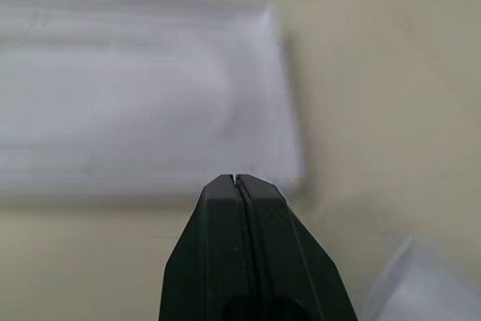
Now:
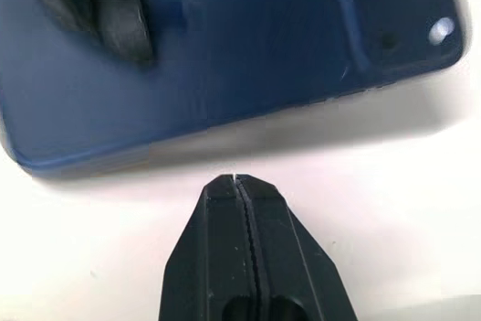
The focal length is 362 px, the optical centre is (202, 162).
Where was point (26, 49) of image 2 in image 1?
out of view
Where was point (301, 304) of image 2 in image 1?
on the gripper
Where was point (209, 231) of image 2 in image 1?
on the gripper
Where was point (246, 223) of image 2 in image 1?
on the gripper
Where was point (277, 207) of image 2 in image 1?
on the gripper
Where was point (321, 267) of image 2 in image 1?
on the gripper
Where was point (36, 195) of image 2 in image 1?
out of view
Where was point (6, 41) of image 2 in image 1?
out of view
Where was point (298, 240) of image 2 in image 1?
on the gripper
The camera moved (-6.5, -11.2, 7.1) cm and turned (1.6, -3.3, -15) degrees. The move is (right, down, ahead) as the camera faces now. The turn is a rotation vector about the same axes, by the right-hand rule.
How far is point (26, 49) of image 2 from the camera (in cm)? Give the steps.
In image 1: out of view, so can't triangulate
Depth ≈ 11.3 cm
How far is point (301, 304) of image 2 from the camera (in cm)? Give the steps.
In image 1: it moves with the camera, so can't triangulate
Depth ≈ 5.7 cm
